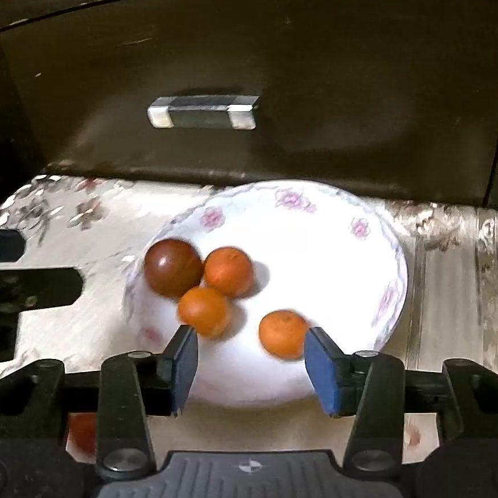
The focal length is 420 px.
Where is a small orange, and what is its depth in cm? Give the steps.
Pixel: (204, 309)
Opposite edges: (183, 295), (227, 326)
Size in pixels = √((227 − 183)² + (326 − 295)²) = 54 px
Real size ≈ 3.3 cm
Depth = focal length × real size / size in pixels = 420 × 3.3 / 54 = 25.7 cm
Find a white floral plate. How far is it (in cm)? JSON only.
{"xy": [328, 260], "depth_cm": 29.0}
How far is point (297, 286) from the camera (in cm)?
28.2
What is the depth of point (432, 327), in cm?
24.5
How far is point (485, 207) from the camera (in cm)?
29.6
